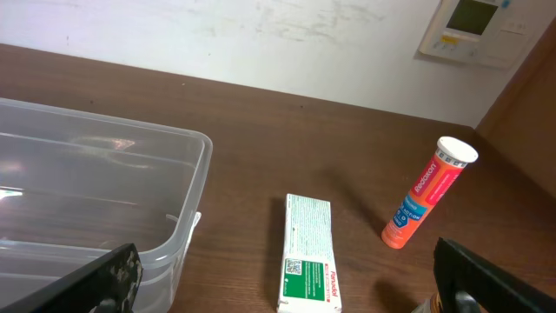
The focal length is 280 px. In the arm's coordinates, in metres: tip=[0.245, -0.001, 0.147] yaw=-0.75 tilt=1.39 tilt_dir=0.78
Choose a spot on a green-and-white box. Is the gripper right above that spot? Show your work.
Green-and-white box: at (309, 289)
Where the gripper would land: below the picture
Error right in the picture ≈ 0.055 m
Error up in the picture ≈ 0.067 m
Picture right, in the arm's axes = (cos(yaw), sin(yaw)) = (cos(-0.75), sin(-0.75)) = (0.732, -0.682)
Picture up, in the arm's axes = (-sin(yaw), cos(yaw)) = (0.682, 0.732)
Move = error right · picture right + error up · picture up = 0.055 · (0.732, -0.682) + 0.067 · (0.682, 0.732) = (0.086, 0.012) m
Target = tip + move = (0.245, -0.001) + (0.086, 0.012) = (0.331, 0.011) m
Distance to move = √(0.086² + 0.012²) = 0.087 m
Lined up (within 0.02 m)? 0.087 ≥ 0.02, so no
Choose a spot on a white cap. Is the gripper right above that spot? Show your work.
White cap: at (453, 146)
Where the gripper would land: below the picture
Error right in the picture ≈ 0.167 m
Error up in the picture ≈ 0.154 m
Picture right, in the arm's axes = (cos(yaw), sin(yaw)) = (cos(-0.75), sin(-0.75)) = (0.732, -0.682)
Picture up, in the arm's axes = (-sin(yaw), cos(yaw)) = (0.682, 0.732)
Move = error right · picture right + error up · picture up = 0.167 · (0.732, -0.682) + 0.154 · (0.682, 0.732) = (0.227, -0.001) m
Target = tip + move = (0.245, -0.001) + (0.227, -0.001) = (0.472, -0.002) m
Distance to move = √(0.227² + (-0.001)²) = 0.227 m
Lined up (within 0.02 m)? 0.227 ≥ 0.02, so no
